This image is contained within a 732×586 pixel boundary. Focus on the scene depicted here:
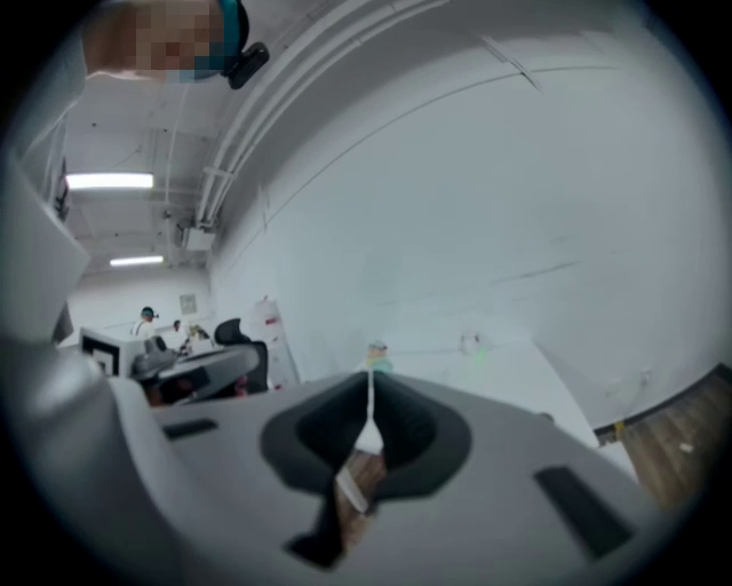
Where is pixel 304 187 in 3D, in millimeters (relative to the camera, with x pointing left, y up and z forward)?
(530, 832, 1239)

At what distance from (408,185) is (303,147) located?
1.138m

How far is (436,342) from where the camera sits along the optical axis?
0.836 metres

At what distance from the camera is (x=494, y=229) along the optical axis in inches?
24.93

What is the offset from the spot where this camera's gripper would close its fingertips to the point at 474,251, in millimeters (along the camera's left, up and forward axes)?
(-471, 223, 589)

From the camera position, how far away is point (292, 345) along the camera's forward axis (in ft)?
5.266

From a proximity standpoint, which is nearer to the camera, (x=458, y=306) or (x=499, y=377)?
(x=499, y=377)

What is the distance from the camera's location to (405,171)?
0.806m

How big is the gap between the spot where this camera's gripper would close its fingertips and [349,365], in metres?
1.208

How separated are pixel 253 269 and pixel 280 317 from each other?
80.6 cm

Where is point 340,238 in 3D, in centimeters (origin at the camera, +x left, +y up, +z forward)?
(19.4, 33.1, 109.3)

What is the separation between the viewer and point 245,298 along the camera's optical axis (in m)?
2.205

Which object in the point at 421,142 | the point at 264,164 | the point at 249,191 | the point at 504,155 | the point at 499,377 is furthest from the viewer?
the point at 249,191

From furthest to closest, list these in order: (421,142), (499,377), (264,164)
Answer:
(264,164) → (421,142) → (499,377)

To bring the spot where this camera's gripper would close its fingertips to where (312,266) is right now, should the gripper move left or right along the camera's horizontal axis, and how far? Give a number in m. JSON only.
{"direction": "left", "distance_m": 0.429}

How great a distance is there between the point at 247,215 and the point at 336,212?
1.700m

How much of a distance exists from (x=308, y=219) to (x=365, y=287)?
28.92 inches

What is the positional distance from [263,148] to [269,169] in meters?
0.520

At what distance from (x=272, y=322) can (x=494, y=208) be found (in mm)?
1930

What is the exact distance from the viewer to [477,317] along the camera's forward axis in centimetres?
71.6

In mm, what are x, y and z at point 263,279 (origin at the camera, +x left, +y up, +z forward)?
(1206, 108, 1780)

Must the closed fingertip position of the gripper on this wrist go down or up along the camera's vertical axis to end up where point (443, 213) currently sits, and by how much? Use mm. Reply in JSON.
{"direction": "up", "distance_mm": 412}

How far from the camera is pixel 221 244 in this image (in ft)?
9.169

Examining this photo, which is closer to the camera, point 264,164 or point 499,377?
point 499,377

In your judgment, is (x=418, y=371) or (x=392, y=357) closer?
(x=418, y=371)

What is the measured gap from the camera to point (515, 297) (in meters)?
0.618

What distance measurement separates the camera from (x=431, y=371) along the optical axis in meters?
0.686
